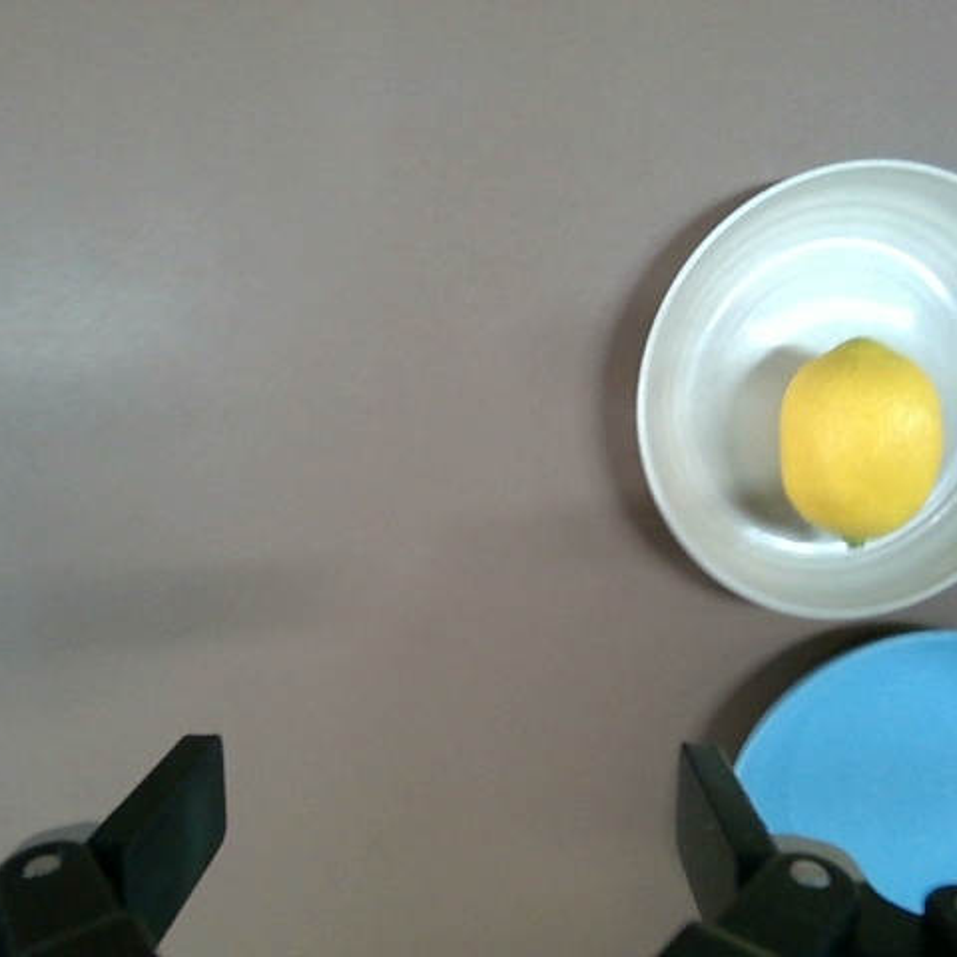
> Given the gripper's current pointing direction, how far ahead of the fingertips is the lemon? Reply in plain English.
In the pointing direction, the distance still to close between the jaws and the lemon is 0.143 m.
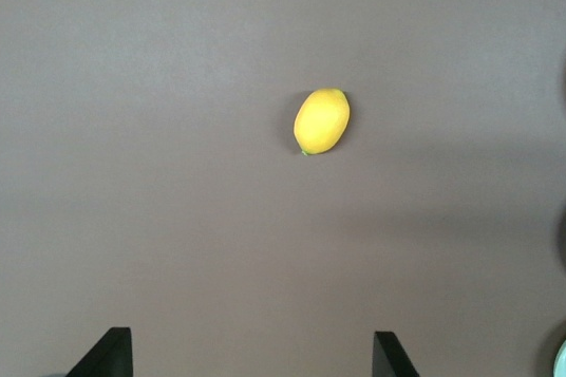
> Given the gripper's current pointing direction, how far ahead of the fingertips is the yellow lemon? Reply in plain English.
In the pointing direction, the distance still to close between the jaws and the yellow lemon is 0.354 m.
